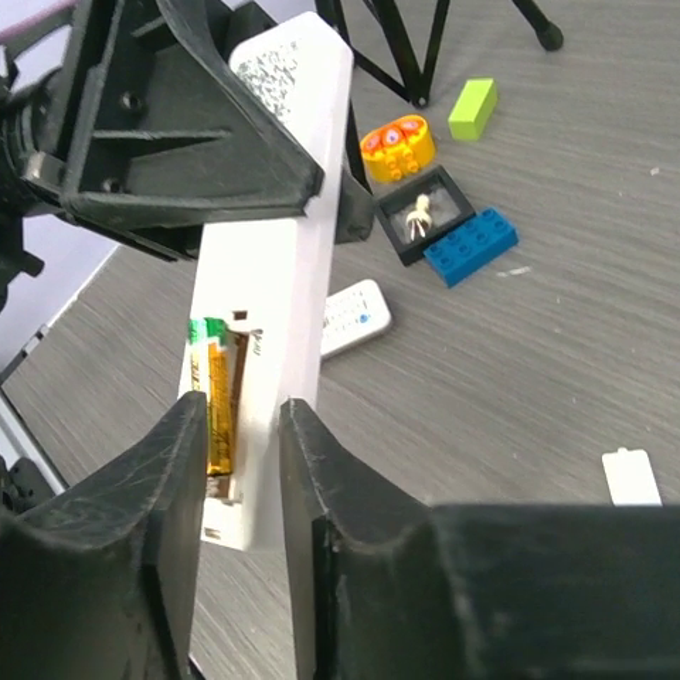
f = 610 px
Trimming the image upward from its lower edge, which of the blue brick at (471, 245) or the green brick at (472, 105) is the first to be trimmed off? the blue brick
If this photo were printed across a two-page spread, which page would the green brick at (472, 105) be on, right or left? right
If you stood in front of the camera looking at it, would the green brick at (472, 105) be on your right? no
